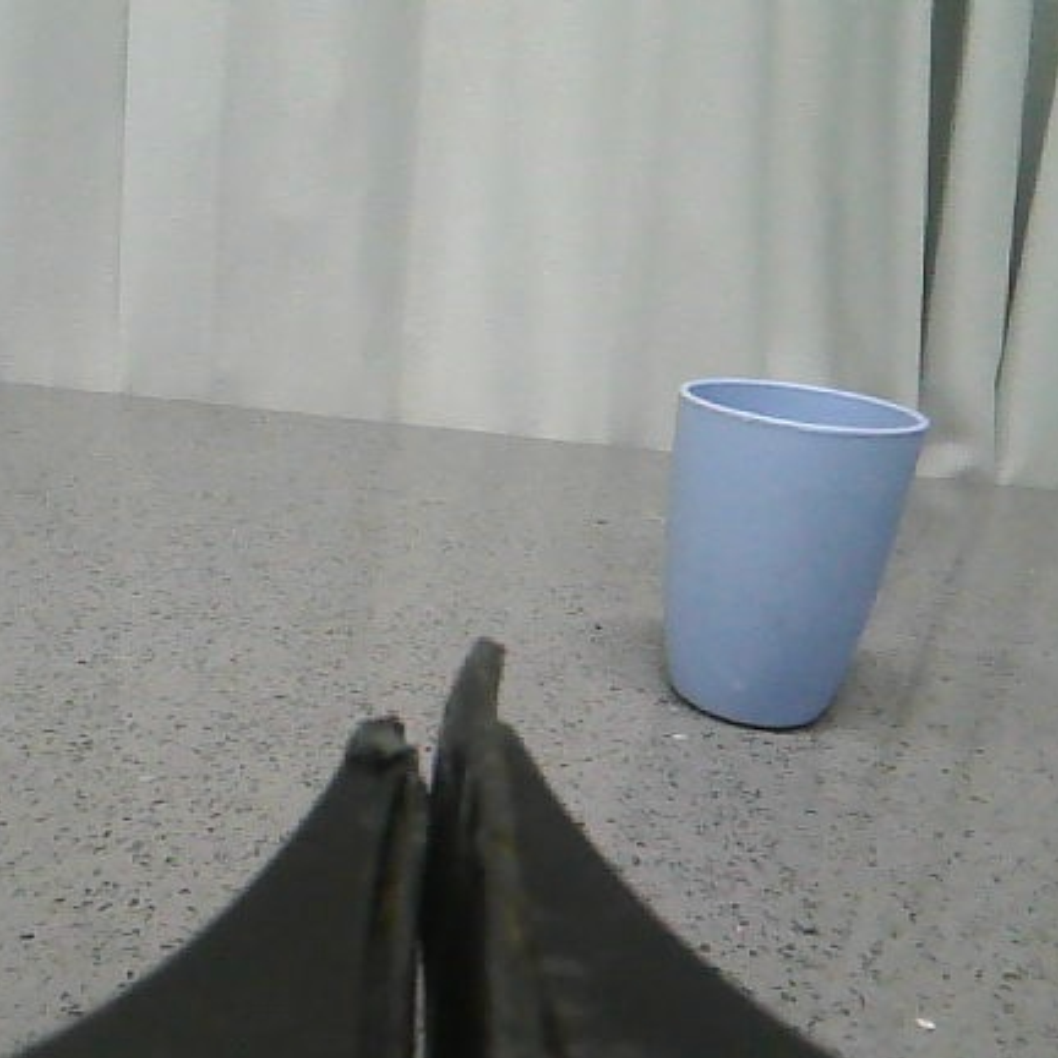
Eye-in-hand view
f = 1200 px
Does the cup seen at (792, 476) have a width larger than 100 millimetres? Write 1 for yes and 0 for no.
0
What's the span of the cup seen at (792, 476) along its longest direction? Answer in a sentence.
The length of the cup seen at (792, 476) is about 122 millimetres.
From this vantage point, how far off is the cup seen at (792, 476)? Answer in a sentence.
The z-distance from the camera to the cup seen at (792, 476) is 364 millimetres.
